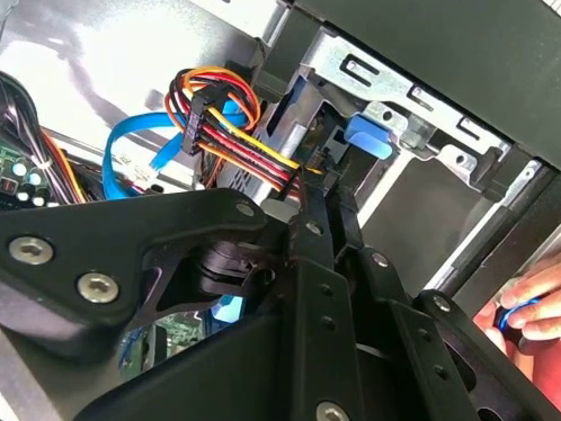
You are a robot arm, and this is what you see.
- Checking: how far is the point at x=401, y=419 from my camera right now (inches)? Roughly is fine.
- 3 in
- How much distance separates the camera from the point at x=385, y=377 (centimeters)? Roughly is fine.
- 9 cm
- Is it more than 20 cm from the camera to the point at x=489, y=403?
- nope
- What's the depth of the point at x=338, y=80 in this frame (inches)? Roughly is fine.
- 5 in
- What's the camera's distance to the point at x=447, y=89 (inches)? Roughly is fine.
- 5 in
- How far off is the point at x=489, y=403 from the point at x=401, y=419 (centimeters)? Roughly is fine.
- 3 cm
